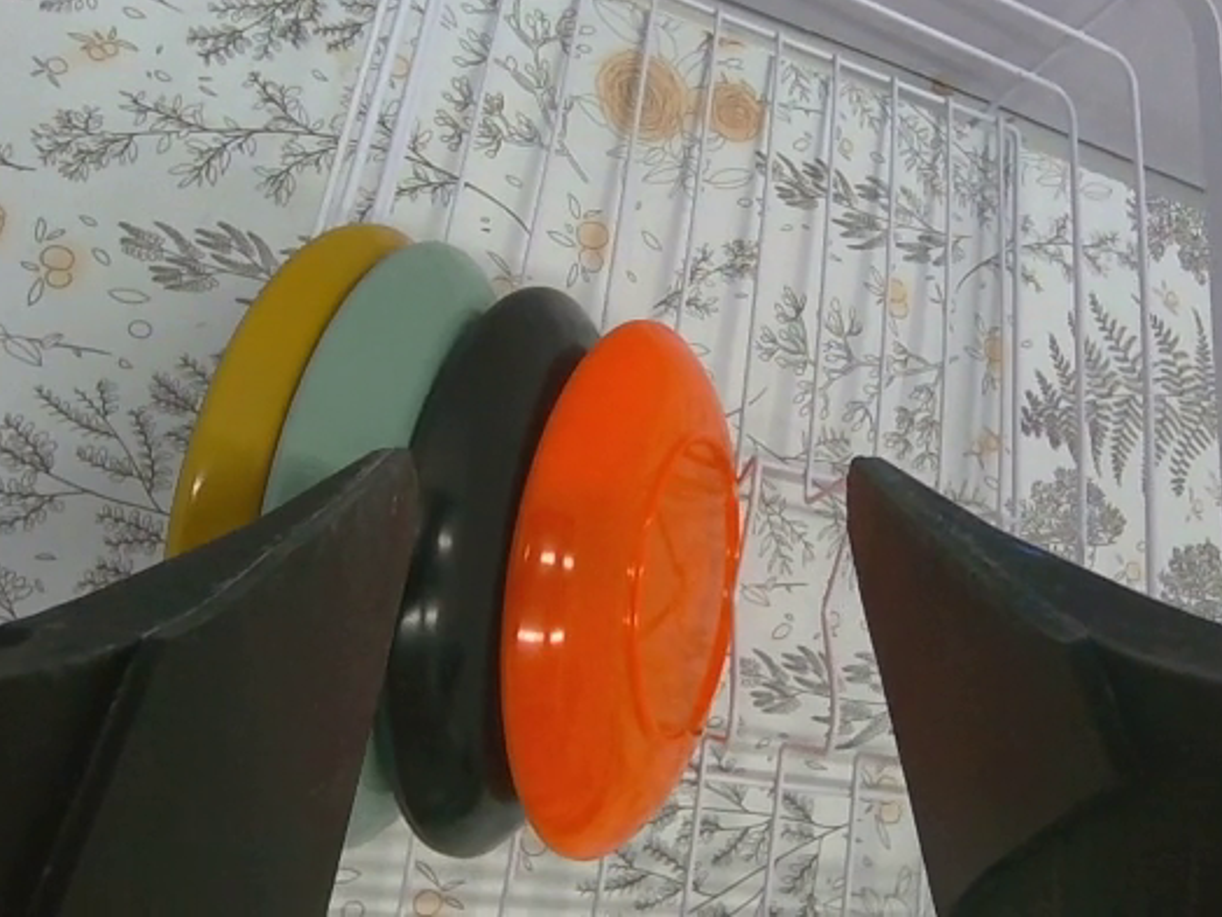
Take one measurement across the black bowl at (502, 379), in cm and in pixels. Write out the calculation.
Real span ≈ 13.0 cm
Edge pixels: (434, 848), (518, 292)
Apparent span = √((518 − 434)² + (848 − 292)²) = 562 px
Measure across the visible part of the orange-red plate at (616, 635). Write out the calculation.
Real span ≈ 13.3 cm
Edge pixels: (595, 855), (646, 323)
Apparent span = √((646 − 595)² + (855 − 323)²) = 534 px
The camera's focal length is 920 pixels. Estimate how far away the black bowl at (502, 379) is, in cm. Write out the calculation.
Depth = focal length × real span ÷ apparent span = 920 × 13.0 ÷ 562 = 21.3 cm
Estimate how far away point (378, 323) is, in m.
0.19
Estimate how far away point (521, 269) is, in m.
0.34
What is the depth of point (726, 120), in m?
0.38
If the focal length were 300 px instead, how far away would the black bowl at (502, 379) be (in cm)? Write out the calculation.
Depth = focal length × real span ÷ apparent span = 300 × 13.0 ÷ 562 = 6.9 cm
